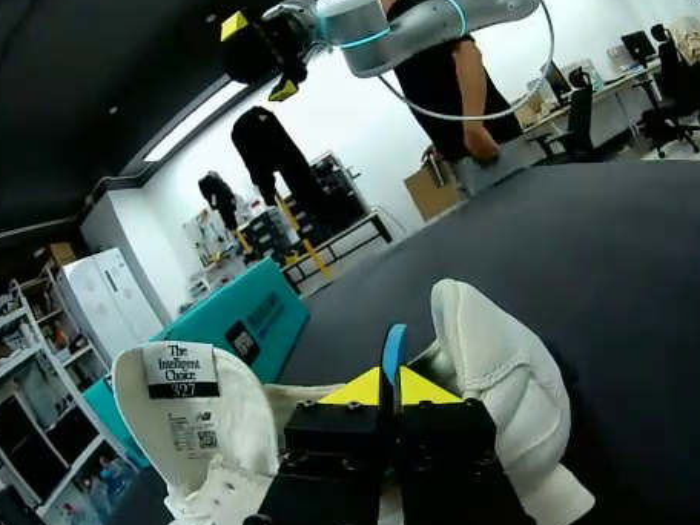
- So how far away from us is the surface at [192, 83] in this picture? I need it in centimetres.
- Depth: 267.0 cm.
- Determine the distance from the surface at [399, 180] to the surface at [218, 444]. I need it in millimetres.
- Looks like 3064 mm.
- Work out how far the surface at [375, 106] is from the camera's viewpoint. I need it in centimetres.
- 289.8 cm from the camera.
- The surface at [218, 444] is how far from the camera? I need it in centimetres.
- The depth is 13.5 cm.
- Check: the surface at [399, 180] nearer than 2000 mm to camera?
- No
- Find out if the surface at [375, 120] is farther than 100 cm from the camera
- Yes
